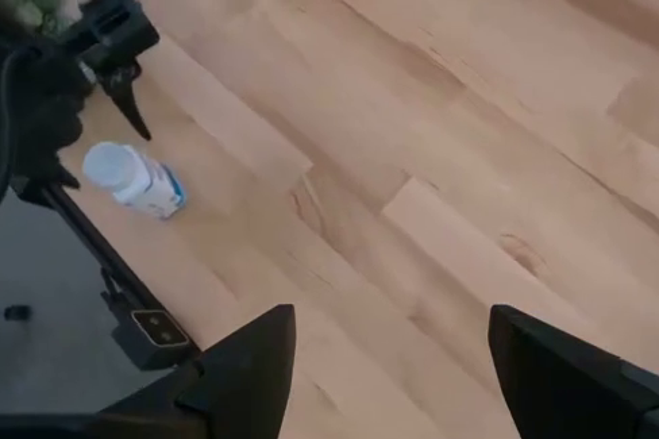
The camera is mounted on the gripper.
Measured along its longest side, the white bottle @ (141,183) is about 0.092 meters.
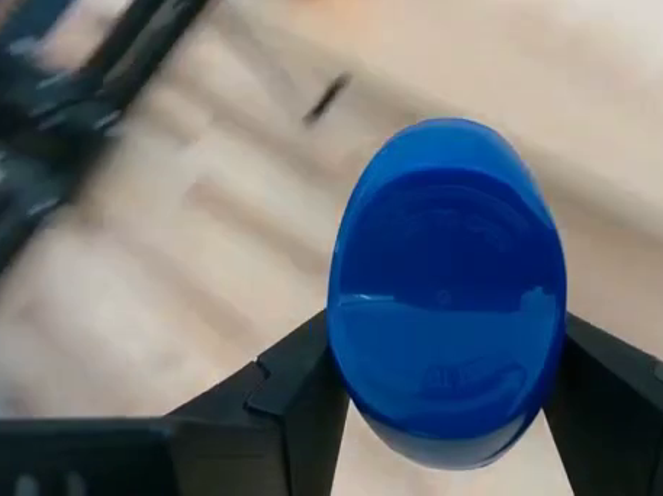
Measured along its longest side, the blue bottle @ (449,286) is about 0.067 meters.
